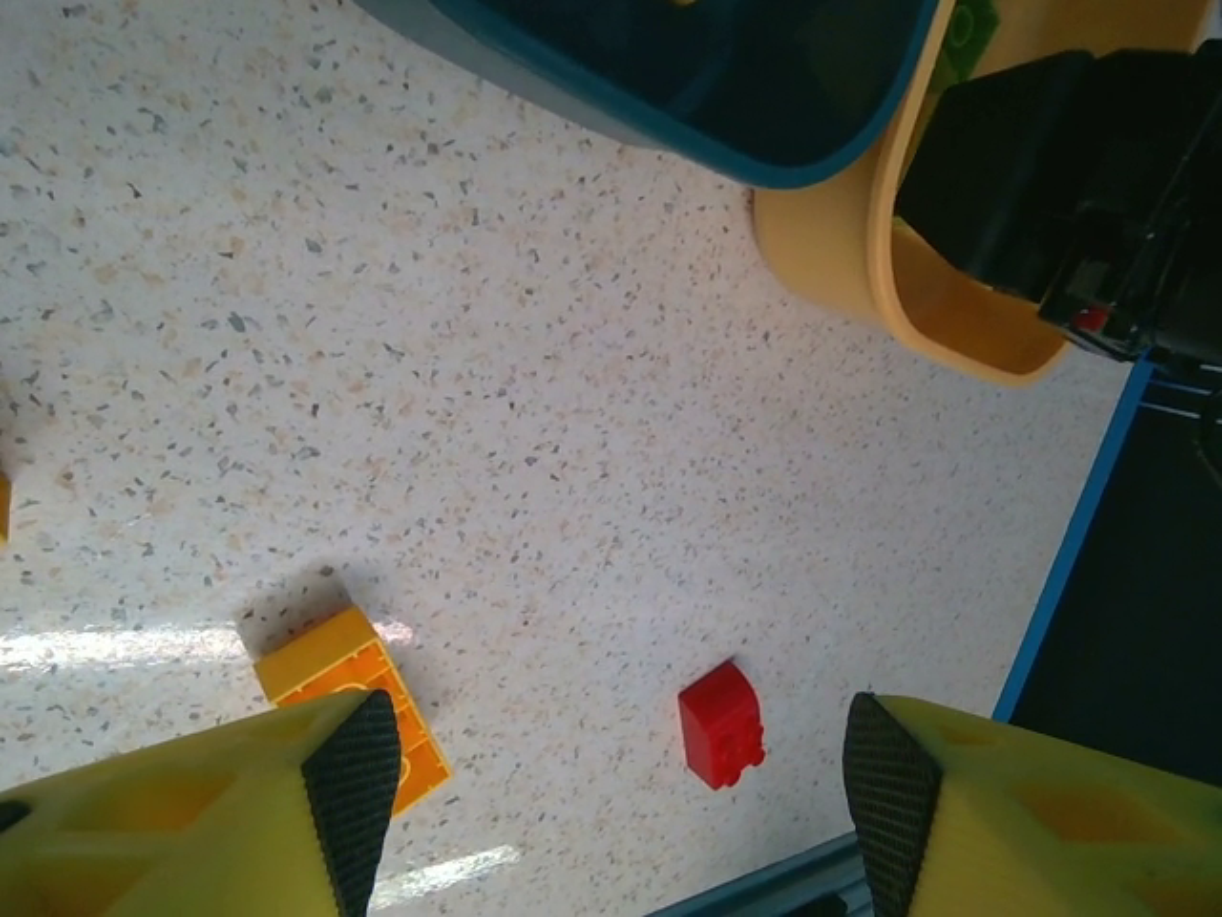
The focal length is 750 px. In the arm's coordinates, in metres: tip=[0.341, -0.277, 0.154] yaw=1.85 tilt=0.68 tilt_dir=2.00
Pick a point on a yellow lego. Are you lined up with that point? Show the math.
Yellow lego: at (340, 654)
Spot straight below the gripper: (292, 436)
Error right in the image ≈ -0.003 m
Error up in the image ≈ -0.056 m
Image right, in the arm's axes = (cos(yaw), sin(yaw)) = (cos(1.85), sin(1.85)) = (-0.276, 0.961)
Image up, in the arm's axes = (-sin(yaw), cos(yaw)) = (-0.961, -0.276)
Move = error right × image right + error up × image up = -0.003 × (-0.276, 0.961) + (-0.056) × (-0.961, -0.276) = (0.055, 0.013) m
Target = tip + move = (0.341, -0.277) + (0.055, 0.013) = (0.396, -0.264) m
Length of the move = √(0.055² + 0.013²) = 0.057 m
Lined up (within 0.02 m)? 0.057 ≥ 0.02, so no
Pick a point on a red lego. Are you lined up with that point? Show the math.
Red lego: at (718, 707)
Spot straight below the gripper: (292, 436)
Error right in the image ≈ 0.152 m
Error up in the image ≈ -0.158 m
Image right, in the arm's axes = (cos(yaw), sin(yaw)) = (cos(1.85), sin(1.85)) = (-0.276, 0.961)
Image up, in the arm's axes = (-sin(yaw), cos(yaw)) = (-0.961, -0.276)
Move = error right × image right + error up × image up = 0.152 × (-0.276, 0.961) + (-0.158) × (-0.961, -0.276) = (0.110, 0.190) m
Target = tip + move = (0.341, -0.277) + (0.110, 0.190) = (0.451, -0.087) m
Length of the move = √(0.110² + 0.190²) = 0.220 m
Lined up (within 0.02 m)? 0.220 ≥ 0.02, so no
